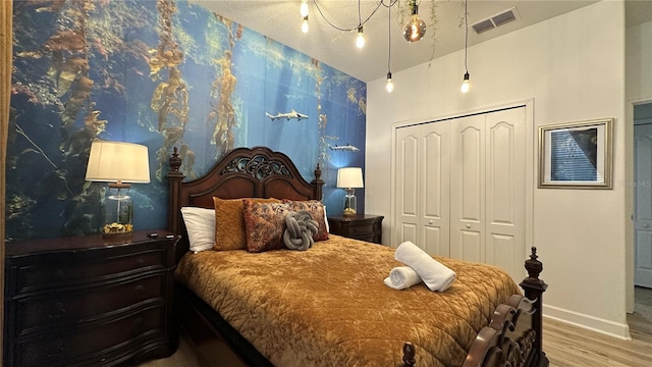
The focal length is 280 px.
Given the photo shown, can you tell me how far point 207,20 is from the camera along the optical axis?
8.82 feet

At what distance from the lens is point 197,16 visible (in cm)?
262

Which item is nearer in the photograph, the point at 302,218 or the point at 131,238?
the point at 131,238

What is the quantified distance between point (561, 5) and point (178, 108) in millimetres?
3625

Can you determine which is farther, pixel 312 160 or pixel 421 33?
pixel 312 160

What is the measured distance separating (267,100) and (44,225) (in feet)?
7.01

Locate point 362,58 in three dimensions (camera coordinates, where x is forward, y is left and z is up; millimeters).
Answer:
(3594, -464, 1602)

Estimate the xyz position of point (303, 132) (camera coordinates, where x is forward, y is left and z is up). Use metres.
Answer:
(3.51, 0.29, 0.65)

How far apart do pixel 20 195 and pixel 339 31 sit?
2.96 metres

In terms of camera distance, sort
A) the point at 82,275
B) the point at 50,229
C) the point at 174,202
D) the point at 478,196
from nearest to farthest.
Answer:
the point at 82,275, the point at 50,229, the point at 174,202, the point at 478,196

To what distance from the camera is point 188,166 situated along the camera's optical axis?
2.57 m

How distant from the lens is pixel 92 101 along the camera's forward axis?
205 centimetres

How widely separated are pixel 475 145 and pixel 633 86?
1.51 metres

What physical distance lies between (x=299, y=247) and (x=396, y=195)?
209 centimetres

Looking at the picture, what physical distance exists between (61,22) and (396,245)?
4.00 m

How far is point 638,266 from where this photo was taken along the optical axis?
12.0 ft

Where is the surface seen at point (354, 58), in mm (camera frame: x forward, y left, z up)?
(3598, -360, 1604)

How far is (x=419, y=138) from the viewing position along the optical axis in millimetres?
3750

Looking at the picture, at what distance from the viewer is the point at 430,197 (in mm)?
3635

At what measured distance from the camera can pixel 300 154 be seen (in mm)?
3486

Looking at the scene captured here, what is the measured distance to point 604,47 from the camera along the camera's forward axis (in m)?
2.48

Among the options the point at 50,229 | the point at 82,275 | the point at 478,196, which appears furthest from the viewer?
the point at 478,196

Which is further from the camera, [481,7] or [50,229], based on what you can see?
[481,7]
